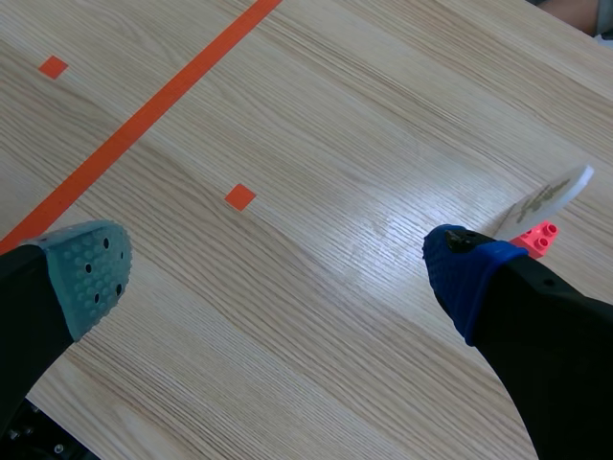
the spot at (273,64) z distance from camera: 372mm
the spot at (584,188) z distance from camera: 361mm
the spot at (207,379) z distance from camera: 275mm
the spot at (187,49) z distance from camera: 367mm
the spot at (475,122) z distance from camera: 374mm
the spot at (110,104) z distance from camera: 339mm
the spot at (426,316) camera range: 306mm
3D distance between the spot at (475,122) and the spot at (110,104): 350mm
